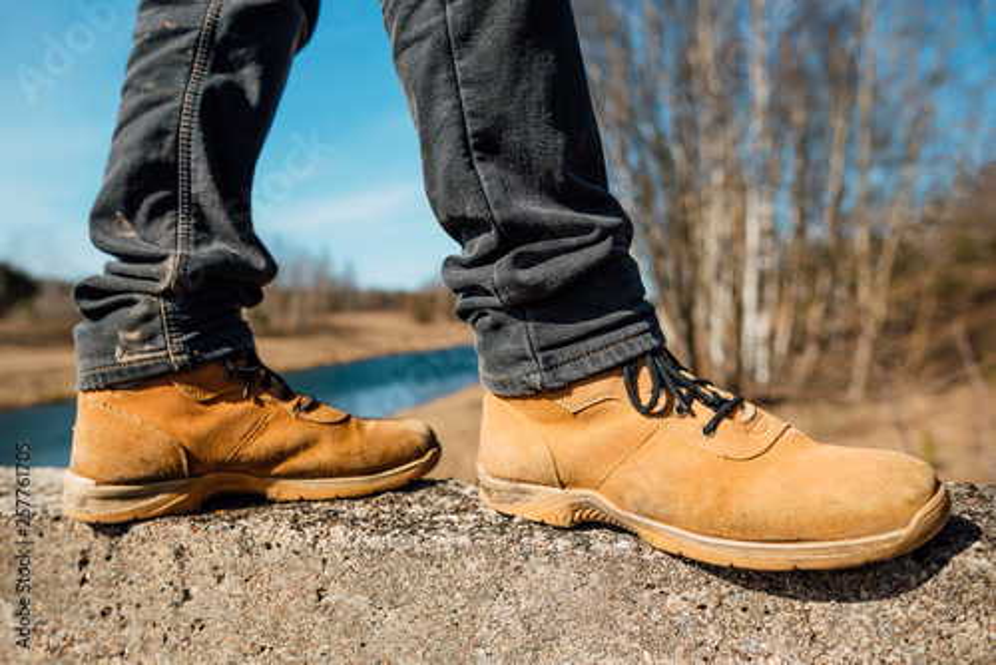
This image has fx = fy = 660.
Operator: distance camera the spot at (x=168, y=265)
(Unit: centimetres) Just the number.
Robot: 49.6
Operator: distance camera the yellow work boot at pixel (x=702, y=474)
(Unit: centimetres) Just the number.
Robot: 41.7
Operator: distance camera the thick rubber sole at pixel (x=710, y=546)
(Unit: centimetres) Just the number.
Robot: 40.6
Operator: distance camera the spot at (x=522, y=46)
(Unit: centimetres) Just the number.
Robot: 42.1
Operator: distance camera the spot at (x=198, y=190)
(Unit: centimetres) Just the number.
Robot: 51.3
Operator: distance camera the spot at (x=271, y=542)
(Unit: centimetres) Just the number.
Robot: 49.7
